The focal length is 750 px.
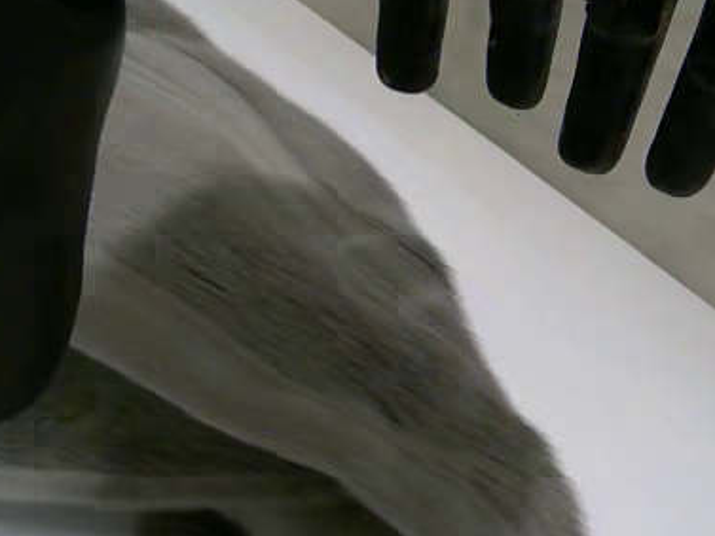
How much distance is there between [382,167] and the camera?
1.809 ft

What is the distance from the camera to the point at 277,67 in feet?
2.019

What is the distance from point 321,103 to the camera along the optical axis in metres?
0.597

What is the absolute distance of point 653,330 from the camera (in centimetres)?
54.5

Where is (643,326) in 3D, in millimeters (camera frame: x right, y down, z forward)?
(213, 44, 545)

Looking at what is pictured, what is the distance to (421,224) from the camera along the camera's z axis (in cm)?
50.9

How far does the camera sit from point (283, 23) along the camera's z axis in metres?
0.707

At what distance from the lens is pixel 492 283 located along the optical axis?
0.489 metres

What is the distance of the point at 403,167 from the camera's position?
22.46 inches

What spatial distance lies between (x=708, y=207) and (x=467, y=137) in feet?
0.728

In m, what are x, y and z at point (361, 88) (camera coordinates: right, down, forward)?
(0.004, -0.157, 0.670)

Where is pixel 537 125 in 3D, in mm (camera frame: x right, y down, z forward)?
(168, -132, 699)

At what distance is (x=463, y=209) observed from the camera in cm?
56.0

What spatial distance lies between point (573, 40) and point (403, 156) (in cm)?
20.7
